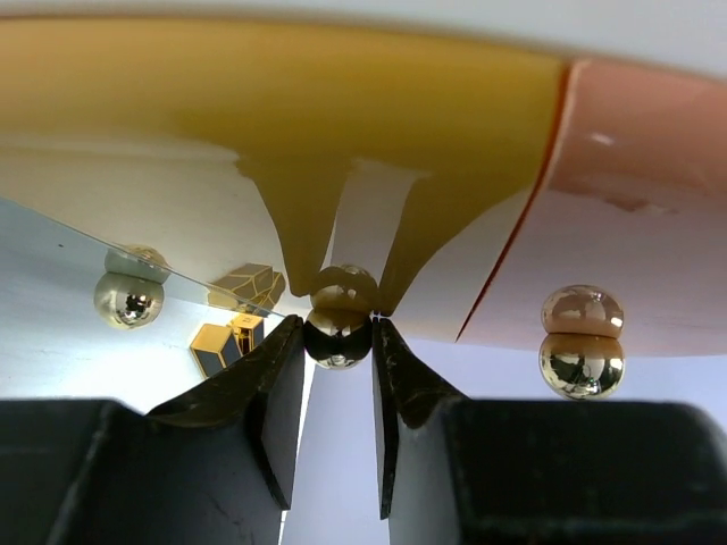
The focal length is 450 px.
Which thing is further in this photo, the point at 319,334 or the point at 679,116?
the point at 319,334

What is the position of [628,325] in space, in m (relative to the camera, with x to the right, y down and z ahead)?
(0.083, 0.015, 0.134)

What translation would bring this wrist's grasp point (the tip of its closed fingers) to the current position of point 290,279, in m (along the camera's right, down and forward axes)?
(-0.015, -0.016, -0.011)

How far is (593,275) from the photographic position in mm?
107

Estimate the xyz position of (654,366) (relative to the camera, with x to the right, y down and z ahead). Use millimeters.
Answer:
(416, 124, 612)

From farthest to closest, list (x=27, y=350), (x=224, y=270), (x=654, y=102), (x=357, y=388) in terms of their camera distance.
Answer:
(x=357, y=388) > (x=27, y=350) > (x=224, y=270) > (x=654, y=102)

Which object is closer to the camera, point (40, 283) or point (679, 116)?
point (679, 116)

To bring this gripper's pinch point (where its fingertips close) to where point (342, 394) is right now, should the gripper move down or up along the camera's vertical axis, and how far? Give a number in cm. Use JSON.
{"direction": "down", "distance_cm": 15.9}

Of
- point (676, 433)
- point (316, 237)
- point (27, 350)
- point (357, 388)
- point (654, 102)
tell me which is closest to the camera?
point (676, 433)

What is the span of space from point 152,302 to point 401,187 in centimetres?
11.9

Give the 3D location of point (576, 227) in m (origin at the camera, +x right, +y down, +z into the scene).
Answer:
(0.044, -0.010, 0.088)

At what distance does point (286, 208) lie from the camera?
9.8 cm

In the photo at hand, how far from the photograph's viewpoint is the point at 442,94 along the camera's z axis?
0.221ft

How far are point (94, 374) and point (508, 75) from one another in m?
0.237

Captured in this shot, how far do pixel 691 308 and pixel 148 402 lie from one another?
0.432 ft

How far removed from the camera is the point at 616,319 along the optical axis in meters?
0.131

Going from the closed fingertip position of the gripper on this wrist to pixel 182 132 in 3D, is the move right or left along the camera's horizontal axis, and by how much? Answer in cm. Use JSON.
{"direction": "left", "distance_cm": 2.6}

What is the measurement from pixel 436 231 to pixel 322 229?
0.087 ft

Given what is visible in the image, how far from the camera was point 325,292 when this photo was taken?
0.465 feet

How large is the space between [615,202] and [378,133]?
0.044 meters

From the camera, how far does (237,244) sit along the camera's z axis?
12.1 cm

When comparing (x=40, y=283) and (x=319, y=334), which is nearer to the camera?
(x=319, y=334)

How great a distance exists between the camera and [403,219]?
9.4 cm

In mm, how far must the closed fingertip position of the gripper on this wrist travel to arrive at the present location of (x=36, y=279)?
135

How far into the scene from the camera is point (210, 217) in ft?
0.351

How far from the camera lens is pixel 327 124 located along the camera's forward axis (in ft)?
0.243
